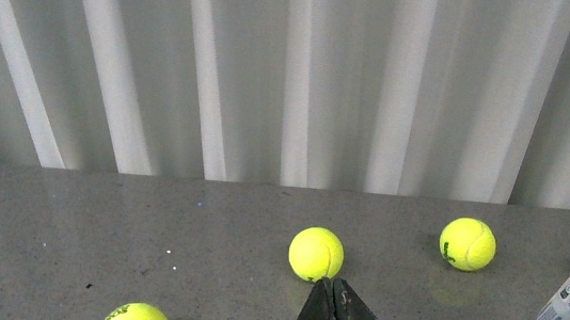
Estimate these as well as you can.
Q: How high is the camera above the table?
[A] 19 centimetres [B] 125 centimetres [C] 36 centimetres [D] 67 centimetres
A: C
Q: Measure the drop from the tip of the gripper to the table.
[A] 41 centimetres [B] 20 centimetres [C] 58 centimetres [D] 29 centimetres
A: D
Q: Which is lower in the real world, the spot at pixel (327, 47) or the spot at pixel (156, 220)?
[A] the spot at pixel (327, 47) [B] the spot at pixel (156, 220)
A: B
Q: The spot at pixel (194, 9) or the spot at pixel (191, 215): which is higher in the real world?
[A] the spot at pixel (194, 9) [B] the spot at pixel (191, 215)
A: A
